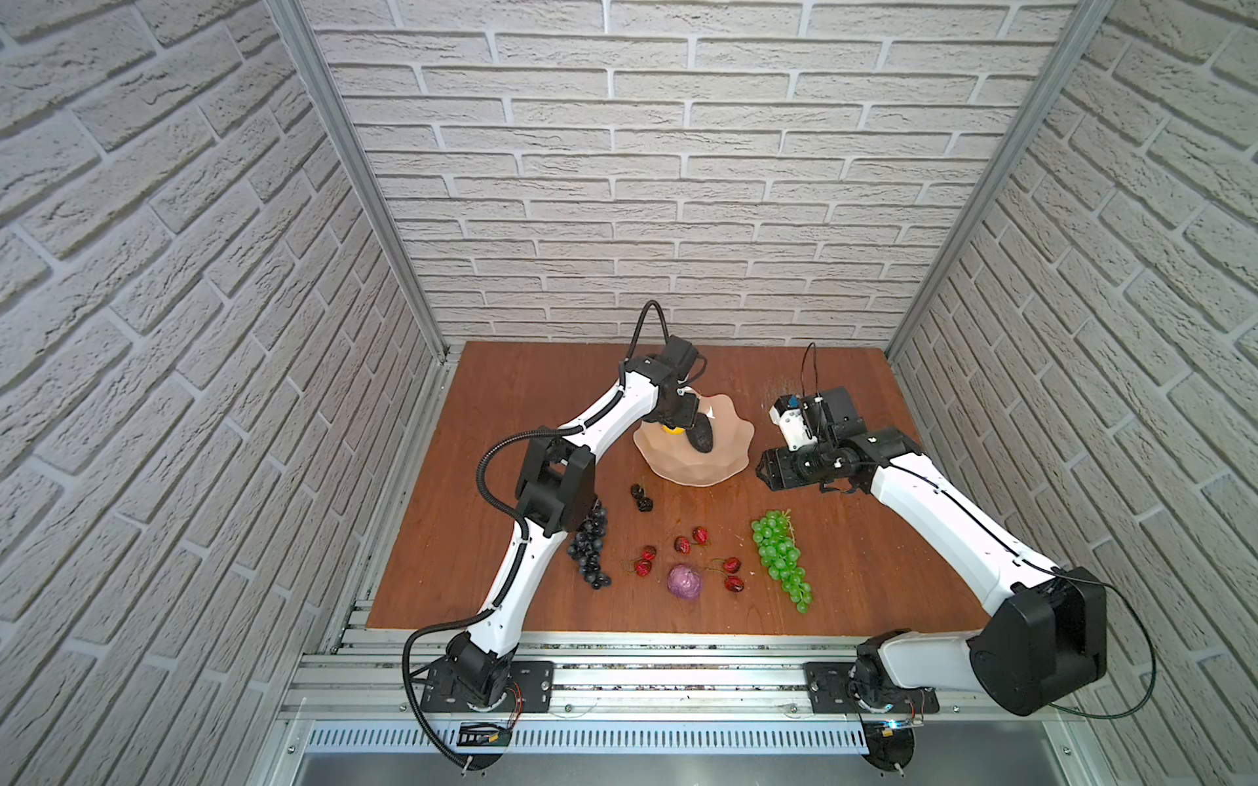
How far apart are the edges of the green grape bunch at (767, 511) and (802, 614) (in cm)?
18.1
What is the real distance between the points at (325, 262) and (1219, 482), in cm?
129.7
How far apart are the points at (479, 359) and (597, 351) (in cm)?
30.5
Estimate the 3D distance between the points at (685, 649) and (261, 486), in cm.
70.4
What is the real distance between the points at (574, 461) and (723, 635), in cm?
44.5
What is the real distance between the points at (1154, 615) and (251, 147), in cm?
138.2
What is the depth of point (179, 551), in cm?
55.9
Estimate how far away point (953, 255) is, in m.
1.029
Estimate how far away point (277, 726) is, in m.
0.718
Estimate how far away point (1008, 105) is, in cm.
83.8
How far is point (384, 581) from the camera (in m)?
0.859
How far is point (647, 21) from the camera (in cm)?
73.6
